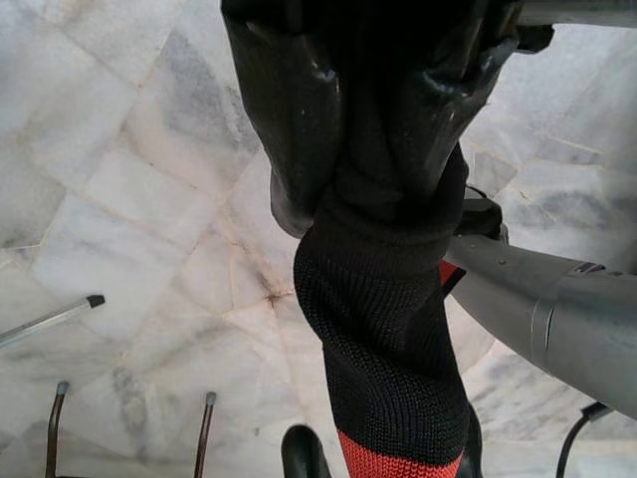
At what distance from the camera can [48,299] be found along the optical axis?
0.927 m

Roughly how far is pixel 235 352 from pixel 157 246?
12.96 inches

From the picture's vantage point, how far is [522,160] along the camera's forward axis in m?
0.785

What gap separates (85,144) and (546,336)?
850mm

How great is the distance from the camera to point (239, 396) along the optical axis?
106.8 cm

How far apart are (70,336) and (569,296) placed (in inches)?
42.10

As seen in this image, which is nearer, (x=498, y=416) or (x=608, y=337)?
(x=608, y=337)

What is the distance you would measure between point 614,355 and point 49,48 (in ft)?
3.036

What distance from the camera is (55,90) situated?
2.435 ft

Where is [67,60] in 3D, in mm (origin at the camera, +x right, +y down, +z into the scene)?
(-462, -346, 720)

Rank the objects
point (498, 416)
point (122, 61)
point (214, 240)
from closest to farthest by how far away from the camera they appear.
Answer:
point (122, 61), point (214, 240), point (498, 416)

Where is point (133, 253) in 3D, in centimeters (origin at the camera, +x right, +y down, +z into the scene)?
(-41.2, 1.2, 88.0)

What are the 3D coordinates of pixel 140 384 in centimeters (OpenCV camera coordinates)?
(-47.1, 36.3, 104.5)

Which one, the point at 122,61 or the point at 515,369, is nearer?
the point at 122,61

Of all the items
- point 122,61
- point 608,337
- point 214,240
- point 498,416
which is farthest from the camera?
point 498,416

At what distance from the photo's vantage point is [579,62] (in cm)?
70.8

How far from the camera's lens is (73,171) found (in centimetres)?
80.7

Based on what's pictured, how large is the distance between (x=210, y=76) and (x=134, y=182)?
0.888ft

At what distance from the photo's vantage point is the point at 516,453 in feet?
3.729

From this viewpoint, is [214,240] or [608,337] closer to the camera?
[608,337]

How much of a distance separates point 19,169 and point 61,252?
0.625 ft

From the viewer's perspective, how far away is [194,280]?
2.980 feet

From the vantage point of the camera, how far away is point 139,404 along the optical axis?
1076mm
